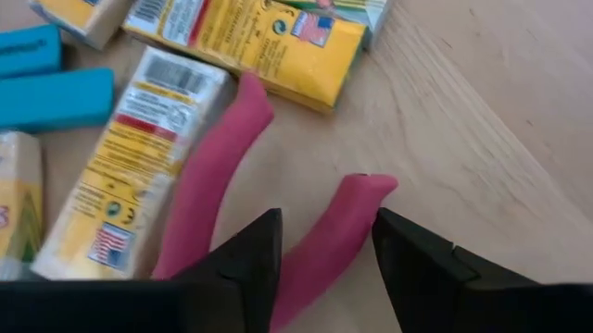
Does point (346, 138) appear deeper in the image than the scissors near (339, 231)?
yes
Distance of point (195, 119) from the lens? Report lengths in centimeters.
11.7
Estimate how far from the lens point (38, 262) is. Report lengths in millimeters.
108
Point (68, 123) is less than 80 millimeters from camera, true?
no
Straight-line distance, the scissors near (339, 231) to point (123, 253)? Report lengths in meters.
0.077
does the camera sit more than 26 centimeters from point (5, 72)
no
